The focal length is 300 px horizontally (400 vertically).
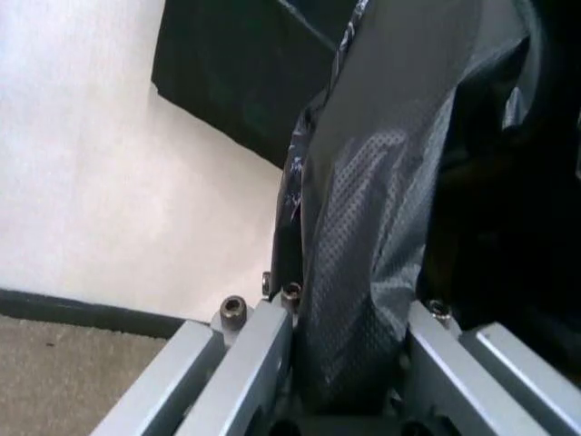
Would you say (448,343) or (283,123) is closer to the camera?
(448,343)

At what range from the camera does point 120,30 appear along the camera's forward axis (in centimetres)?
28.4

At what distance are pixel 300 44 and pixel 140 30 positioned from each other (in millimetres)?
160

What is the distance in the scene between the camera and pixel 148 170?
1.244 ft

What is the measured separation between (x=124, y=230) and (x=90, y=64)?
0.189m

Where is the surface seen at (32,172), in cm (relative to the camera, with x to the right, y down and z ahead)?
(-31.1, -4.5, 34.8)

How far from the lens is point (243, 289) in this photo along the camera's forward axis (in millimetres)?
564

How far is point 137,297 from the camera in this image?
0.517 meters

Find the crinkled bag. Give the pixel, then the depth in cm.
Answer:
(381, 228), 6.7 cm

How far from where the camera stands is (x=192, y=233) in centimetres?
45.9

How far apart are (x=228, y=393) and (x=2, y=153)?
42.3cm

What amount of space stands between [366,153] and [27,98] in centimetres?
38.2

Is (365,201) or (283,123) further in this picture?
(283,123)

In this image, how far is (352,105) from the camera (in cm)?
8.2

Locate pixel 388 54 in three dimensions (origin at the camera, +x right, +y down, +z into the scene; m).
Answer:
(0.028, -0.036, 0.083)

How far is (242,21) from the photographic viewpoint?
0.273m

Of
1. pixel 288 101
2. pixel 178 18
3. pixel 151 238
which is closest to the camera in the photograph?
pixel 178 18

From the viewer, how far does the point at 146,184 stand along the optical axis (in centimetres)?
39.0
